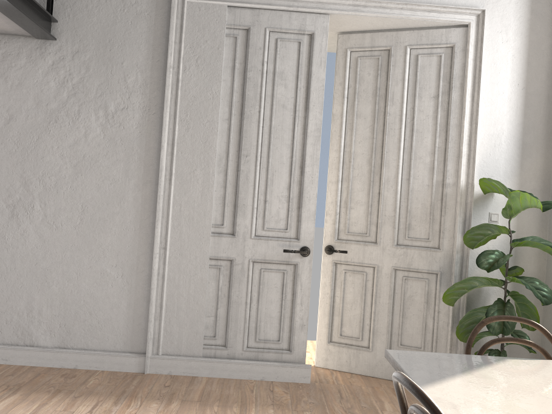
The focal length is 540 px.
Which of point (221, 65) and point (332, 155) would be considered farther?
point (332, 155)

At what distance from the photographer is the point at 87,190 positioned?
4.06m

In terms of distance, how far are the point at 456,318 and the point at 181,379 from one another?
2118 millimetres

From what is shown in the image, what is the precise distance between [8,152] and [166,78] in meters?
1.32

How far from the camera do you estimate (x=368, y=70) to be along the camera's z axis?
4.44m

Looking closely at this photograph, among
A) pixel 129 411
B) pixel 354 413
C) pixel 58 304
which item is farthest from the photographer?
pixel 58 304

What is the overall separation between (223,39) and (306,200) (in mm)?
1382

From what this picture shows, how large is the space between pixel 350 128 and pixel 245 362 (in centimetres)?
205

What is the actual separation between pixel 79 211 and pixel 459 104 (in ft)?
9.87

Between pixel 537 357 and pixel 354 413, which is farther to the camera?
pixel 537 357

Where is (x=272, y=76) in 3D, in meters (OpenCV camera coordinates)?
(-0.02, -1.00, 4.13)

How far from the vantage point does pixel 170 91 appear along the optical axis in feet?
13.3

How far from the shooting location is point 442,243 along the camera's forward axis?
4160mm

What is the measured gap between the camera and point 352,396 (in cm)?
384

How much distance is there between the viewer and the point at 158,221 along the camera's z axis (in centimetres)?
404

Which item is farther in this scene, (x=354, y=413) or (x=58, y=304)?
(x=58, y=304)

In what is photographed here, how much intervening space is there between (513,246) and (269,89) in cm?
210

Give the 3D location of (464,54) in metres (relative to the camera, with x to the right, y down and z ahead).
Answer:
(1.45, -1.17, 4.15)

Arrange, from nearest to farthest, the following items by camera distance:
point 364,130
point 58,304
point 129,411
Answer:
point 129,411 → point 58,304 → point 364,130

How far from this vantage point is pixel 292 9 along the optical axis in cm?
410

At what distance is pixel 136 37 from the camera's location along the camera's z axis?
4.07 meters

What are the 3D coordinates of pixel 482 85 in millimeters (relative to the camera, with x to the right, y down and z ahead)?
(1587, -936, 4131)

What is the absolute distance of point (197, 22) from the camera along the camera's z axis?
161 inches
